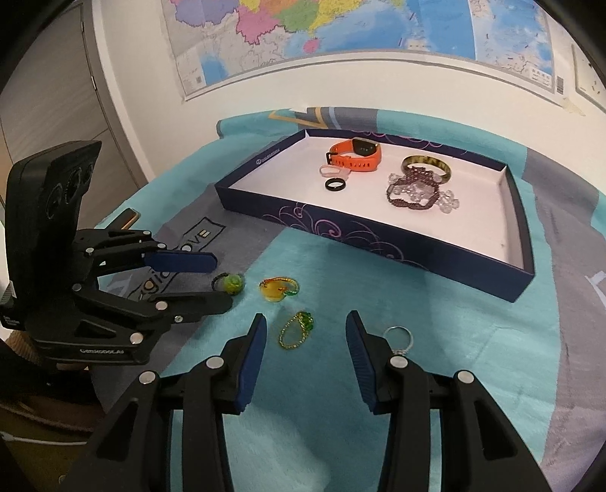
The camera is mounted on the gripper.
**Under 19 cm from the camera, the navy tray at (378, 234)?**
Yes.

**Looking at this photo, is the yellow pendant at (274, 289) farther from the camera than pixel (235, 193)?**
No.

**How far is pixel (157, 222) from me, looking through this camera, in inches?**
11 in.

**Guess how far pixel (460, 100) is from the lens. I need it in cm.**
22 cm.

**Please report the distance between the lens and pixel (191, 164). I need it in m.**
0.40 m.

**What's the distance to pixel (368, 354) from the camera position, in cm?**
8 cm.

